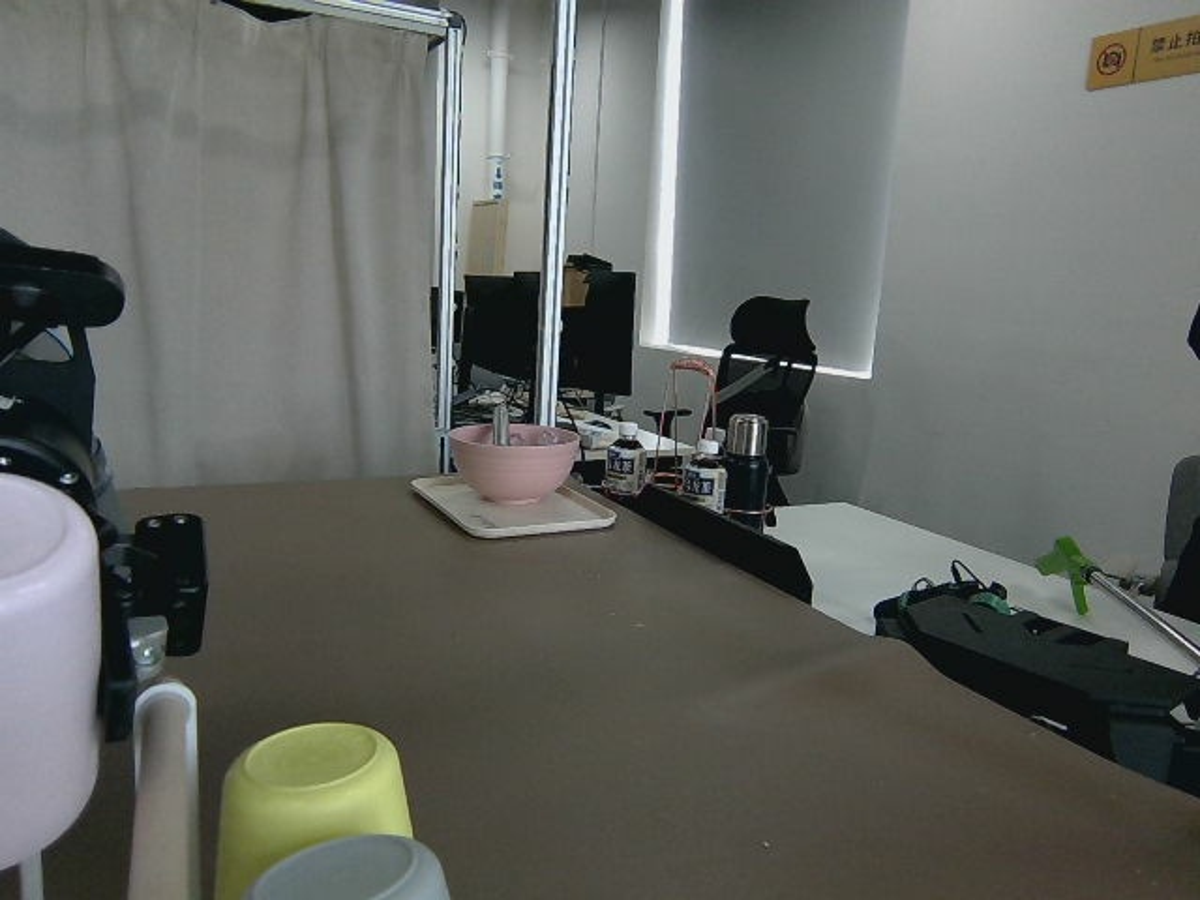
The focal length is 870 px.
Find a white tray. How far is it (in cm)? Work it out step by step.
Pixel: (569, 510)
Endpoints: (432, 503), (613, 519)
Apparent size = √((613 − 432)² + (519 − 503)²) = 182 px
True size ≈ 25.6 cm
Distance from the camera = focal length × true size / apparent size = 870 × 25.6 / 182 = 122.4 cm
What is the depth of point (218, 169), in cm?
176.6
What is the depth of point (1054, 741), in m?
0.664
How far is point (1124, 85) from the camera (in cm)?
253.6
